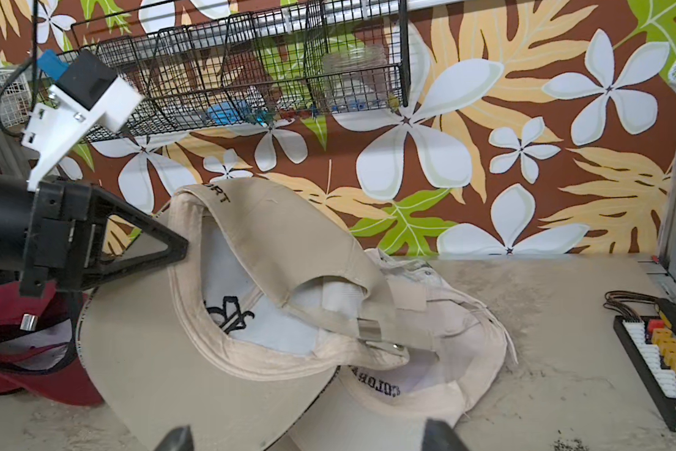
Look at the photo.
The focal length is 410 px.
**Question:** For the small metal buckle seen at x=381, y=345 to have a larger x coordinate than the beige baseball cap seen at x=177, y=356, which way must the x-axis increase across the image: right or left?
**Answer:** Right

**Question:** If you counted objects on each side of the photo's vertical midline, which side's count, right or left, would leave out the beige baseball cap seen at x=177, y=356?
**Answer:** Right

